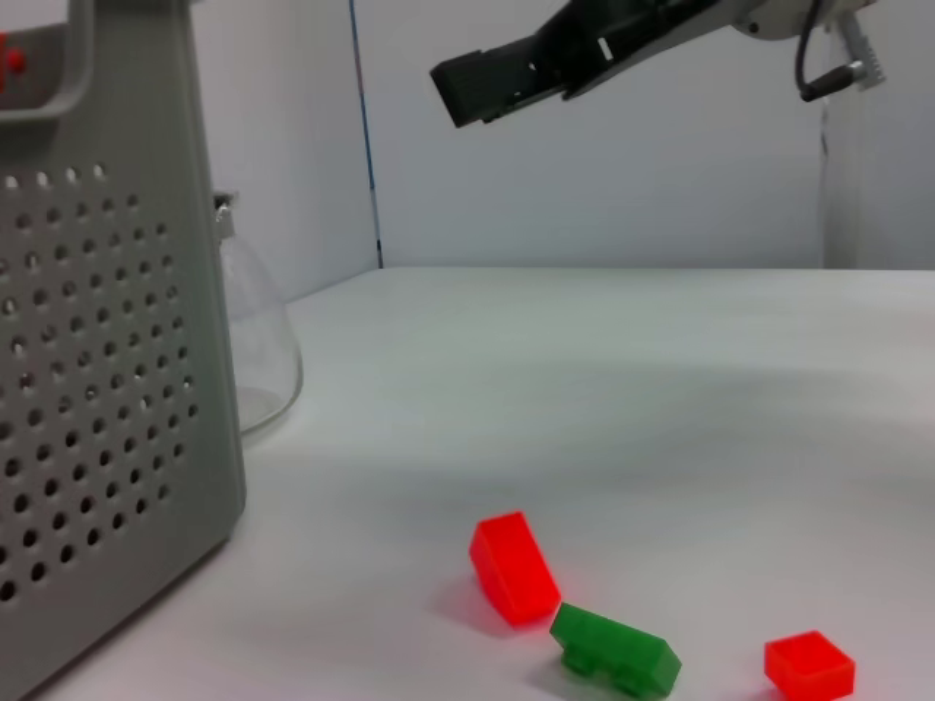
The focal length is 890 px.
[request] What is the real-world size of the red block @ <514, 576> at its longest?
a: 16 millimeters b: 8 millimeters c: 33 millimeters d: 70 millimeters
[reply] c
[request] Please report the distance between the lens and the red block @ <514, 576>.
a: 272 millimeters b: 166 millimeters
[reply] a
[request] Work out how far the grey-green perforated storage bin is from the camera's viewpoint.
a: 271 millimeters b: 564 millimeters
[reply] a
